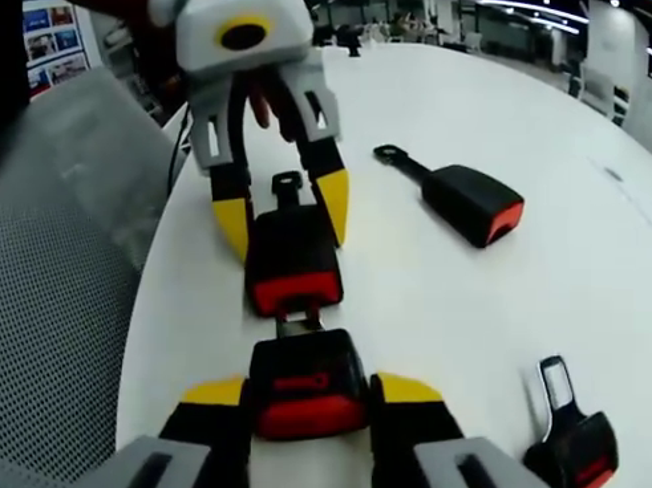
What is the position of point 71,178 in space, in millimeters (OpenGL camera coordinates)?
(-242, 68, -181)

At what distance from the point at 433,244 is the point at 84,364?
25.5 centimetres

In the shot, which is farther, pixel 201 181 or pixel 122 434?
pixel 201 181

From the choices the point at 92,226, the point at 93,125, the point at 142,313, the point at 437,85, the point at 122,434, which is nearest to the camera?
the point at 122,434

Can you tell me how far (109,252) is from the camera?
0.646ft

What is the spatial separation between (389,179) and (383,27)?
561.9 cm

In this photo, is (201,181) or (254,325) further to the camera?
(201,181)

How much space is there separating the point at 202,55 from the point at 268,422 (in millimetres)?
176

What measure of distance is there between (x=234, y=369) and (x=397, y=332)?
89 millimetres

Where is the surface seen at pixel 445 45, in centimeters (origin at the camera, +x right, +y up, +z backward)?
(229.1, 367.7, -390.1)

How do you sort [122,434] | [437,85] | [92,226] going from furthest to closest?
[437,85]
[92,226]
[122,434]

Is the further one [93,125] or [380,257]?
[93,125]

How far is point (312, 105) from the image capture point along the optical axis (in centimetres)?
16.4

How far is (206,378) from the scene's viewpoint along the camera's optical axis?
0.420 ft

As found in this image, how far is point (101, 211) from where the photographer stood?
0.686 feet

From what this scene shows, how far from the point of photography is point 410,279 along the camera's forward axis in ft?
0.54

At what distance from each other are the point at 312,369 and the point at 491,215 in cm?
14.0

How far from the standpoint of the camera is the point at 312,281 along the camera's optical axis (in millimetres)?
140

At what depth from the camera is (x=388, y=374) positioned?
102 mm

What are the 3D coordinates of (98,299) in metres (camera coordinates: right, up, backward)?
(-0.178, -0.042, -0.165)

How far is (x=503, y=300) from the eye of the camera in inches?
5.69

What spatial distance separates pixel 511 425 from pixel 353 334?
100mm

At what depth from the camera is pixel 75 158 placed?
7.56 inches
